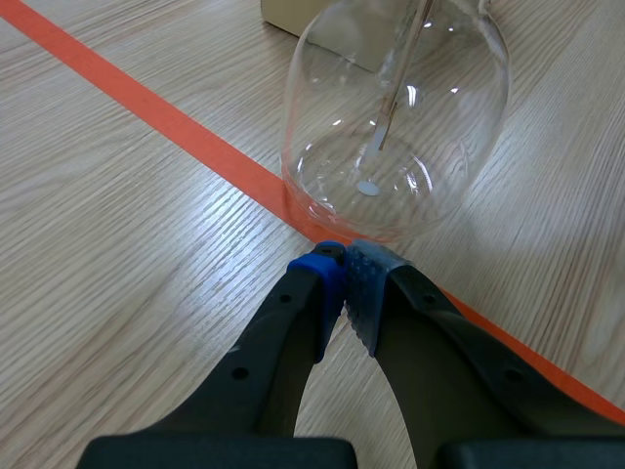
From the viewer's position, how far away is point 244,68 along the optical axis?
24.9 centimetres

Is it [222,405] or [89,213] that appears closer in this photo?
[222,405]

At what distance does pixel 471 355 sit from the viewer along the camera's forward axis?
72 mm

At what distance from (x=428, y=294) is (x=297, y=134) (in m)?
0.153

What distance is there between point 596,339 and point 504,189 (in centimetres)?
9.0

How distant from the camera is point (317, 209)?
194 millimetres

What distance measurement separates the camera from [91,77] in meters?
0.230

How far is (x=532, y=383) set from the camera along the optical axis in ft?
0.214

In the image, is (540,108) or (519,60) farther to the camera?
(519,60)

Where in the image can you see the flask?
(395, 128)

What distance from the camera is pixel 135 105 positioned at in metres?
0.221

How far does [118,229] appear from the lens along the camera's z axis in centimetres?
17.9

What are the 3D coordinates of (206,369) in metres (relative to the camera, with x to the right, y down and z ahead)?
(-0.043, 0.050, 0.151)

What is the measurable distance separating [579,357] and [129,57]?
30.1cm

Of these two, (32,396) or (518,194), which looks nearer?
(32,396)

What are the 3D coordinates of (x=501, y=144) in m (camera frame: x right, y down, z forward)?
(0.116, -0.062, 0.238)

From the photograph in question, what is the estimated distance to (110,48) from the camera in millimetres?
246

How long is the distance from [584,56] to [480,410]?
350 mm
